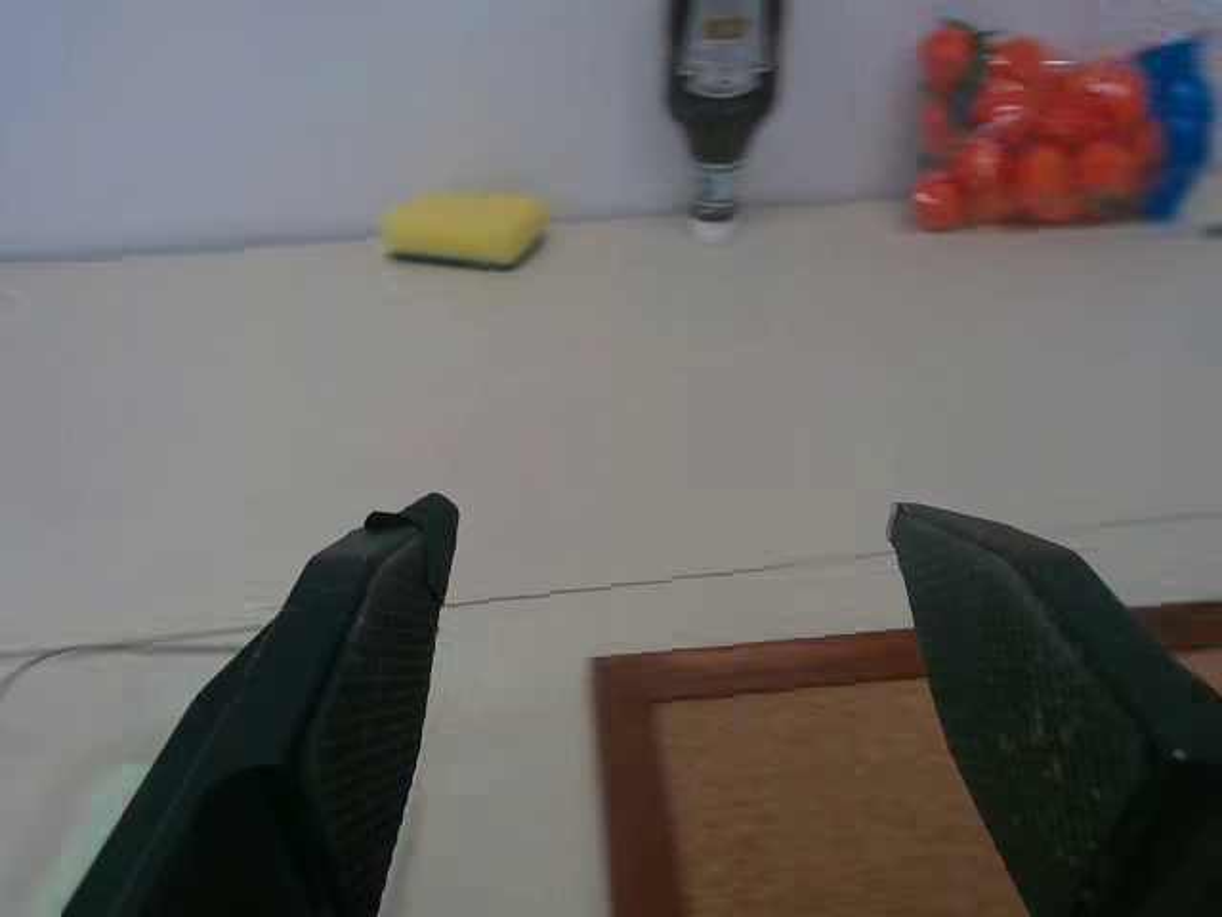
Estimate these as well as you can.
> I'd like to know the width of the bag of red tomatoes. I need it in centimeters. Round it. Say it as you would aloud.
Twelve centimetres.
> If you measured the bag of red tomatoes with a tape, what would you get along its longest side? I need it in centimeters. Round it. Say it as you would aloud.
Seventeen centimetres.
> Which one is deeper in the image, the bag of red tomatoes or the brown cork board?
The bag of red tomatoes.
